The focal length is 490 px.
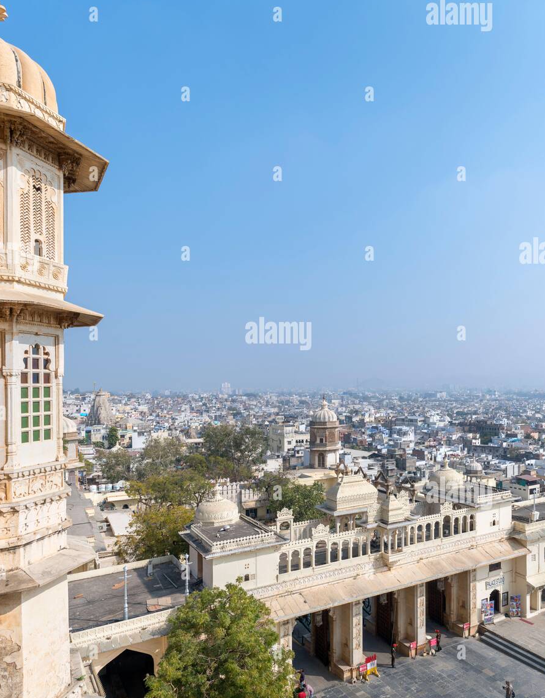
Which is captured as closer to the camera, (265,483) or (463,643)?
(463,643)

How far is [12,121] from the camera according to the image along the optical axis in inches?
344

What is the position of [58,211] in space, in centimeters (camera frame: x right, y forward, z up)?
(-431, 1002, 275)

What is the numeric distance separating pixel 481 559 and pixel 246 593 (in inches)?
606

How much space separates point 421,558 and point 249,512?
70.4 ft

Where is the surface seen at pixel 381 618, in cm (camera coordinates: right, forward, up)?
(605, 2662, -1494)

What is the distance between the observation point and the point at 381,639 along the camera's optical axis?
26.4 metres

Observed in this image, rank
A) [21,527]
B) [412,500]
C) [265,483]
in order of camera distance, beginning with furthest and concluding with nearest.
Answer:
[265,483] > [412,500] > [21,527]

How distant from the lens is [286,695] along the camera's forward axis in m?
15.7

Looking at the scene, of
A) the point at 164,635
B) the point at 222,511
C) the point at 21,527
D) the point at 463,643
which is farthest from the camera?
the point at 463,643

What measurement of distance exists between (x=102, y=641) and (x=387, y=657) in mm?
15211

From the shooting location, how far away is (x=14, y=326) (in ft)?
28.0

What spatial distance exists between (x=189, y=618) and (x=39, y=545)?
8.74m

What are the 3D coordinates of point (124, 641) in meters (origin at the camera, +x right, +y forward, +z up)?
(-5.05, 16.53, -10.03)

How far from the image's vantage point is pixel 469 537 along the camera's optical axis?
1065 inches

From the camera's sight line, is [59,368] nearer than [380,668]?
Yes

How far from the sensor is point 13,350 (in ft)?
28.0

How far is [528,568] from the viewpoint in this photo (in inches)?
1107

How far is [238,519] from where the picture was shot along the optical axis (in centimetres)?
2268

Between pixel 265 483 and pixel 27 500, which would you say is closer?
pixel 27 500

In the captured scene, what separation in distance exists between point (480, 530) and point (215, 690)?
1872cm

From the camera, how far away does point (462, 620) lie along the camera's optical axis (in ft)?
87.8

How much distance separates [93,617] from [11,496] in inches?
484
